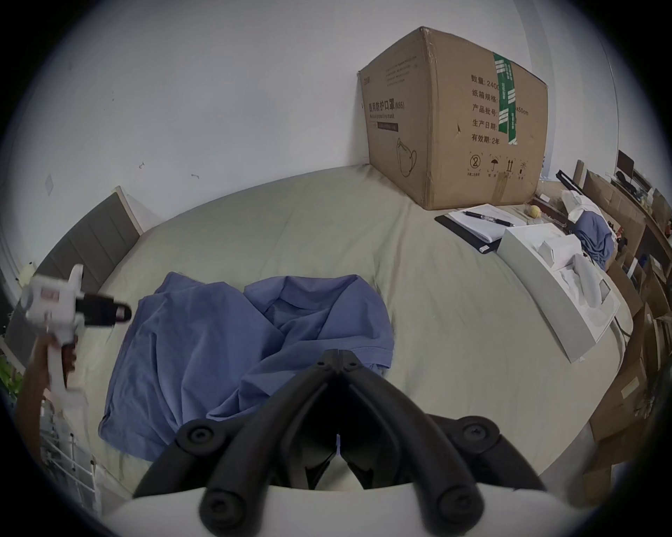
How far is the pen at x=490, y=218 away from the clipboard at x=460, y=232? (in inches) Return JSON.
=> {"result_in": 4.6}
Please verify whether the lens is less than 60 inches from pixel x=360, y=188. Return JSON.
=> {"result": true}
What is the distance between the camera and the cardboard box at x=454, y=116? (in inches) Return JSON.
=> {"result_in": 12.8}
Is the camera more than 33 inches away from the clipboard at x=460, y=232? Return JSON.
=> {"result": false}
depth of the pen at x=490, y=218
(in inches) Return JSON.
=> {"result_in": 15.6}
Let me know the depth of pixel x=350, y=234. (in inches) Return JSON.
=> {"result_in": 17.3}
